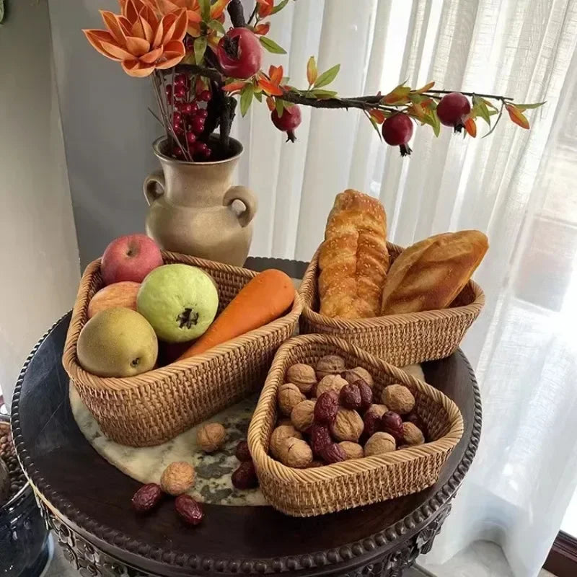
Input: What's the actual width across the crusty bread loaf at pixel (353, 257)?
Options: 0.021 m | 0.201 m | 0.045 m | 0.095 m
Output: 0.095 m
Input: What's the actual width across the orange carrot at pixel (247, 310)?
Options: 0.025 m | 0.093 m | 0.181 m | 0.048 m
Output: 0.048 m
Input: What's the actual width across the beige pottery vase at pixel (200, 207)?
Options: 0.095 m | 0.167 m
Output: 0.167 m
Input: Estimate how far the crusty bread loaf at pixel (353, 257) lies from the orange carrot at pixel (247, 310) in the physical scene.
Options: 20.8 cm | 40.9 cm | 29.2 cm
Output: 20.8 cm
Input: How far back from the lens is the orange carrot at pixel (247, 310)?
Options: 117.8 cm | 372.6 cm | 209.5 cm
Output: 117.8 cm
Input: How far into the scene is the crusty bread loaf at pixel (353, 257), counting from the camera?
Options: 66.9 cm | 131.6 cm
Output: 131.6 cm
